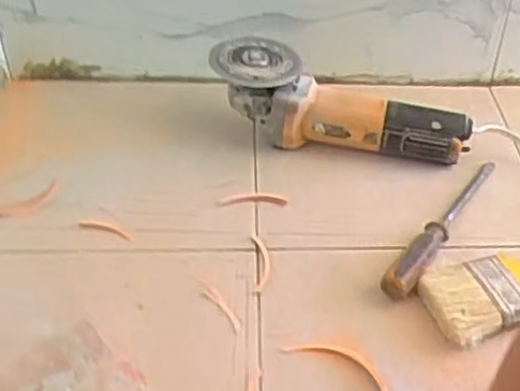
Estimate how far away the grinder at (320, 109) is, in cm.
76.8
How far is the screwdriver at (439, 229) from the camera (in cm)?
69.8
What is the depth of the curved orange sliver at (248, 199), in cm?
72.5
